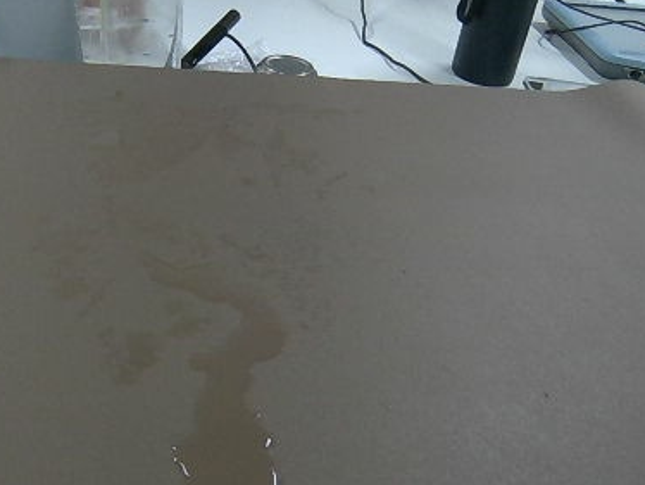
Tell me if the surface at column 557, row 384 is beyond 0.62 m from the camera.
no
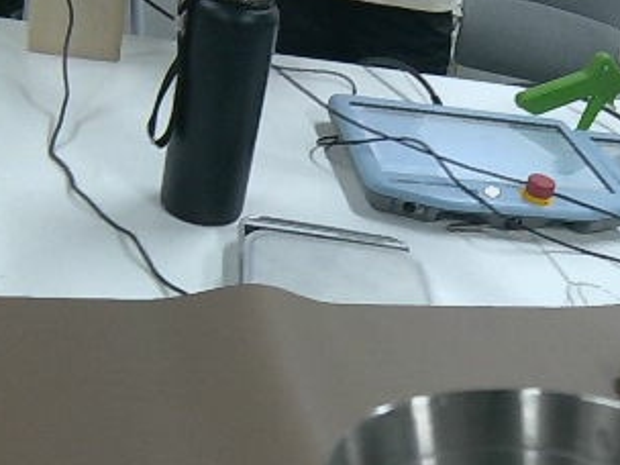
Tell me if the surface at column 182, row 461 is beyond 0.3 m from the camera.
yes
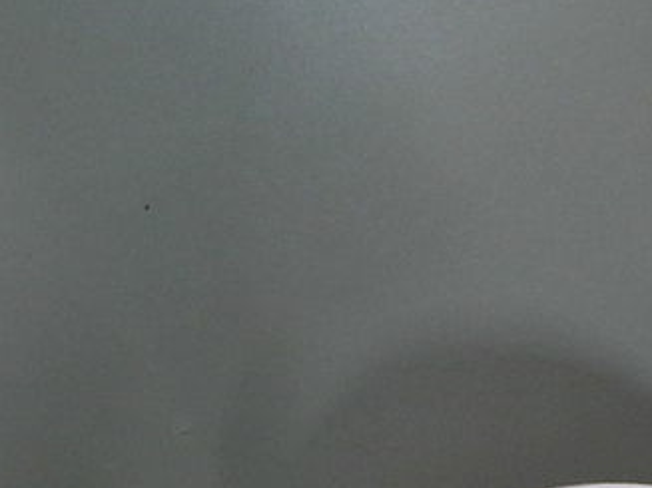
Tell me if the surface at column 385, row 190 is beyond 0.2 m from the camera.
yes
